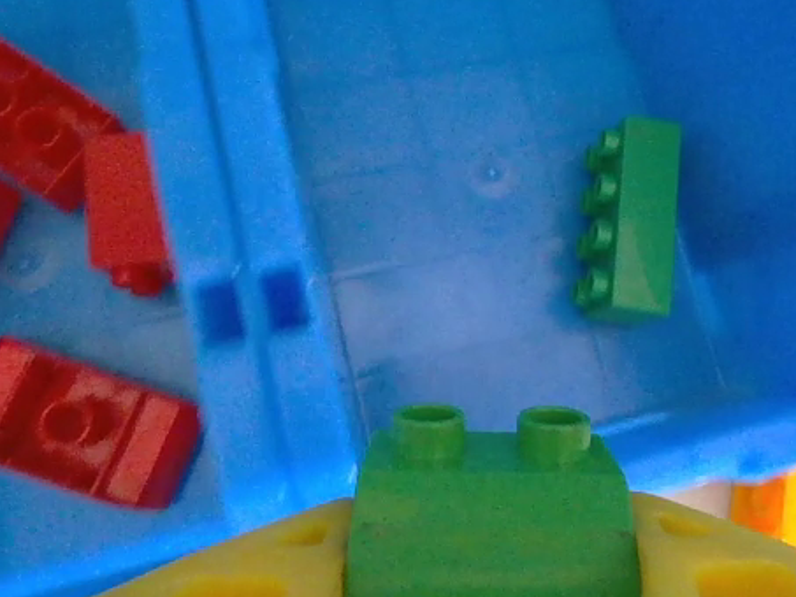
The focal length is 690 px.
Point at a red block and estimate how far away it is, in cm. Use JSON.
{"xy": [50, 418], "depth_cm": 18.7}
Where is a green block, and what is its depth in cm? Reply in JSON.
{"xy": [496, 585], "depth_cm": 7.5}
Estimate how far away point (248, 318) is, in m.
0.12
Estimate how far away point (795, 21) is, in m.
0.18
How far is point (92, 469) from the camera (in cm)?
19.0
